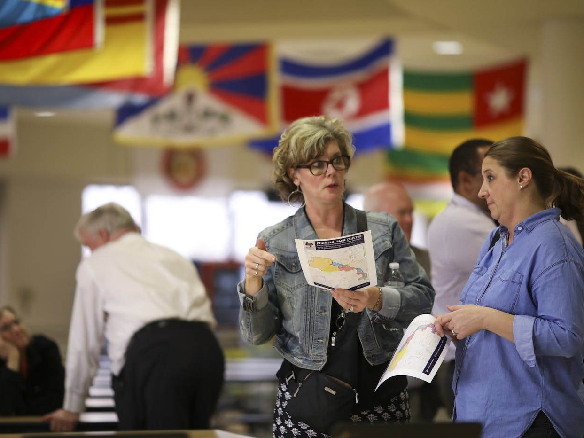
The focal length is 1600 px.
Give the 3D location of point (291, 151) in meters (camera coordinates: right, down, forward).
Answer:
(0.00, -0.22, 5.28)

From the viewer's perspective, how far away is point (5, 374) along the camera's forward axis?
8837 millimetres

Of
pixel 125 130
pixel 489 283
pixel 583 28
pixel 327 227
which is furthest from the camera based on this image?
pixel 125 130

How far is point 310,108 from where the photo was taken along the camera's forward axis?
63.2 feet

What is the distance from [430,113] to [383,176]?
8411 mm

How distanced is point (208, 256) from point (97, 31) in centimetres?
1739

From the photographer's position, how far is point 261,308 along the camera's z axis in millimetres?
5163

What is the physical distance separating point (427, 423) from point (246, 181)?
26.1 metres

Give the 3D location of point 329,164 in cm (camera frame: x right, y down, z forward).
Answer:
(12, -18, 523)

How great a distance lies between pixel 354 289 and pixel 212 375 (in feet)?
11.2

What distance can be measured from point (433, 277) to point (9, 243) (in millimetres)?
21829

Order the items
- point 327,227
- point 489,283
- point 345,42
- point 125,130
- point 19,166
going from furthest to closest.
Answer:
point 19,166
point 345,42
point 125,130
point 327,227
point 489,283

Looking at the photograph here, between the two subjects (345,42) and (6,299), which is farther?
(6,299)

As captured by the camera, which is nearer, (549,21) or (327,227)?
(327,227)

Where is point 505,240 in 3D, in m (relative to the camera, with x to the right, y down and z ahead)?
(0.63, 0.06, 4.72)

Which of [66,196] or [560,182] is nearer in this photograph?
[560,182]

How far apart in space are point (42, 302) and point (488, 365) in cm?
2480

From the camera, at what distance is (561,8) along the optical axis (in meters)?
13.5

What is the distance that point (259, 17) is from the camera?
16826mm

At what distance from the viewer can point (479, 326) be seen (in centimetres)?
437

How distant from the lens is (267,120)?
17576mm

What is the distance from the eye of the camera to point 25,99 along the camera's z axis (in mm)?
14922

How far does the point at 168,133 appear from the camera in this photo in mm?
17847
